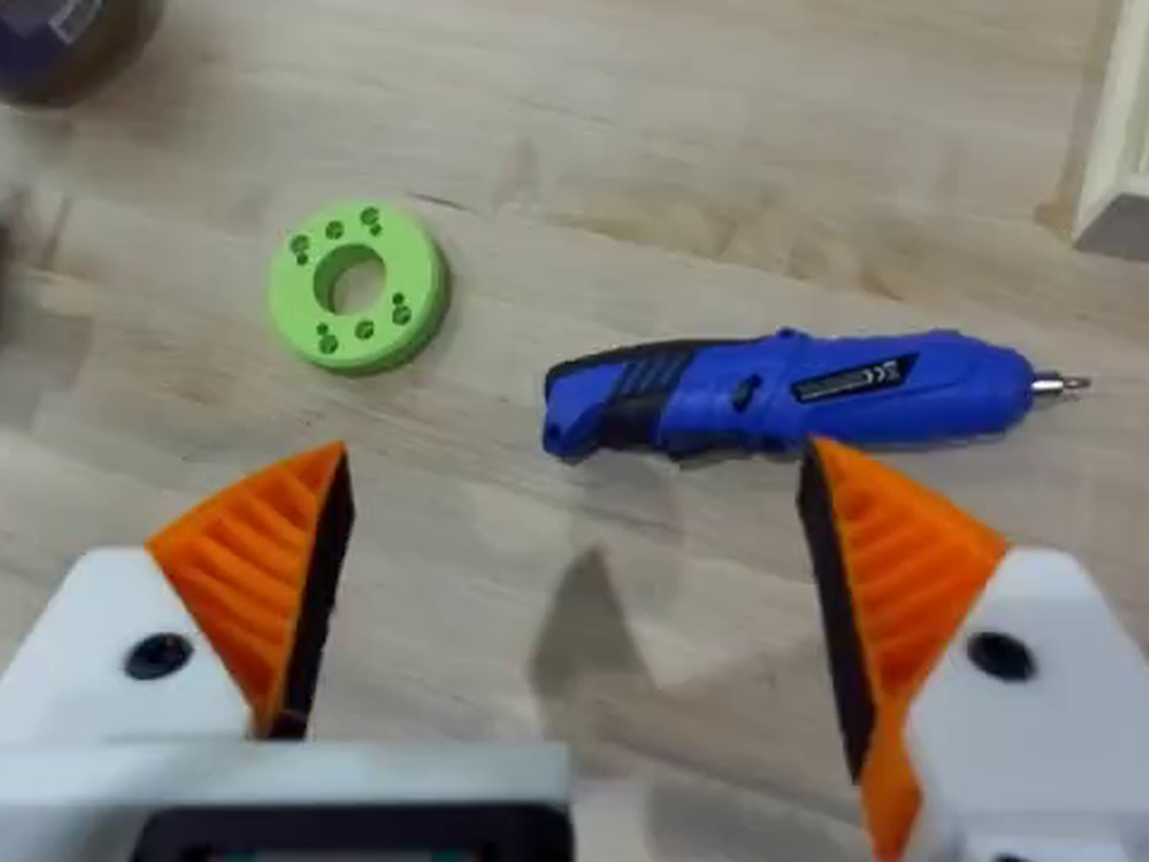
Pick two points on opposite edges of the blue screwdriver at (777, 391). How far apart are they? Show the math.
Actual size ≈ 22.4 cm
Endpoints: (547, 403), (1073, 377)
Apparent size = sqrt((1073 - 547)^2 + (403 - 377)^2) = 527 px
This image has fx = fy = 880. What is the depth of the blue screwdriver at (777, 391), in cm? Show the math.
Depth = focal length * actual size / apparent size = 880 * 22.4 / 527 = 37.4 cm
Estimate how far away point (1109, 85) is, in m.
0.413
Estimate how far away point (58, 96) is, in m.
0.507
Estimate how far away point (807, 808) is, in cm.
35.9
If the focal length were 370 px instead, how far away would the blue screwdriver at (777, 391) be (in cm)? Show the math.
Depth = focal length * actual size / apparent size = 370 * 22.4 / 527 = 15.7 cm
